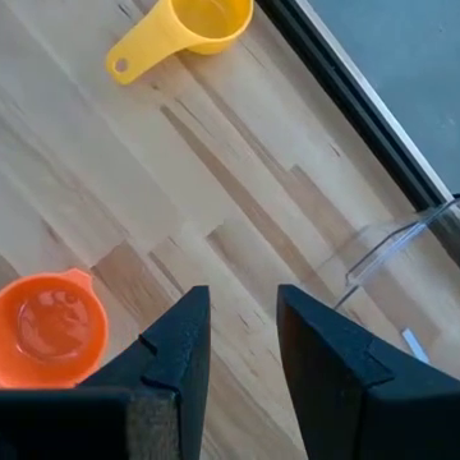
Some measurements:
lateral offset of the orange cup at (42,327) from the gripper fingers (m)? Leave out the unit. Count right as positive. -0.145
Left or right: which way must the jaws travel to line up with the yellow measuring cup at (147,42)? left
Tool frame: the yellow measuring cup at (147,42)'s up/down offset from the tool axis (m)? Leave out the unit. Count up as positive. 0.081
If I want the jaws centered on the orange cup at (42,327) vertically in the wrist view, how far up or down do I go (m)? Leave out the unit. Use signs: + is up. -0.135
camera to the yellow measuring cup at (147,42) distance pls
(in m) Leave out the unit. 0.331
